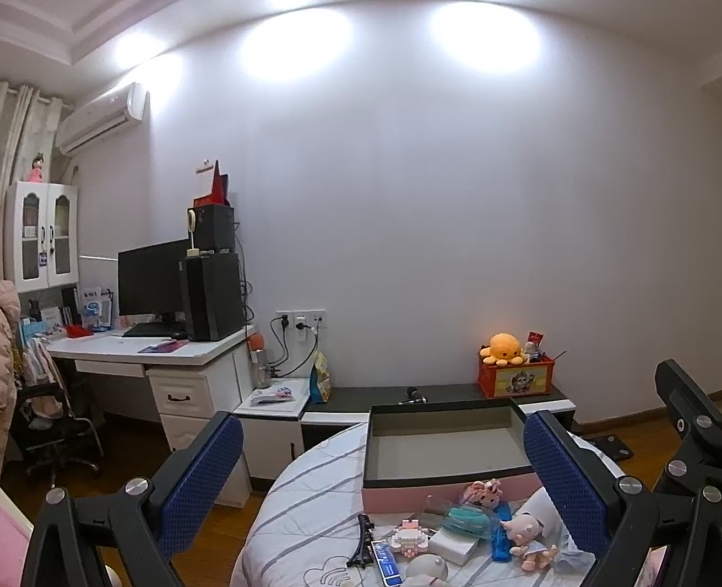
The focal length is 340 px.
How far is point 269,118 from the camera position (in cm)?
152.7

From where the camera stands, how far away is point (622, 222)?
4.567ft

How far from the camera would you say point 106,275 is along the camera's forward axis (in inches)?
68.83

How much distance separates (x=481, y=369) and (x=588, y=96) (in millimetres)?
1632

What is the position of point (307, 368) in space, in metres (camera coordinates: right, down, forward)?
(-0.264, 0.364, 1.626)

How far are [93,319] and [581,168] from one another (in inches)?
117.40

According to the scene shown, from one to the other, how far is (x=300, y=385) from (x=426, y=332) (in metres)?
0.643

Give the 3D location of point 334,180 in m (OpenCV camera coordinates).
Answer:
(-0.127, -0.528, 1.526)

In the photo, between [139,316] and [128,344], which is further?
[139,316]

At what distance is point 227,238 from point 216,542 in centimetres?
130.6

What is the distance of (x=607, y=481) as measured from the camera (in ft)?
0.192

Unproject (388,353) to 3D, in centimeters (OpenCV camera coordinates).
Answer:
(13.0, 28.1, 159.1)

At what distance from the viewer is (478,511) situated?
1.064 feet

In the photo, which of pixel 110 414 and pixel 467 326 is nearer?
pixel 467 326

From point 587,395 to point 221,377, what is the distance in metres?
1.844

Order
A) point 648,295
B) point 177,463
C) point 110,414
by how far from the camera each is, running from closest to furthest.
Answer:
point 177,463 < point 648,295 < point 110,414

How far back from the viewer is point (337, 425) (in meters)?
1.267

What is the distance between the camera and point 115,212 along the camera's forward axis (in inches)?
66.68

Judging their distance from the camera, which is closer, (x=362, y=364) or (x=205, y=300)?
(x=205, y=300)

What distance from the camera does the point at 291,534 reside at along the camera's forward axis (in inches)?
13.48

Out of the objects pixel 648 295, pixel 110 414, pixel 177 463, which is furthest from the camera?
pixel 110 414

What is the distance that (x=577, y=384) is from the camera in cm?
150.9

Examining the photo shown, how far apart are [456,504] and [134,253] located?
183.5 cm
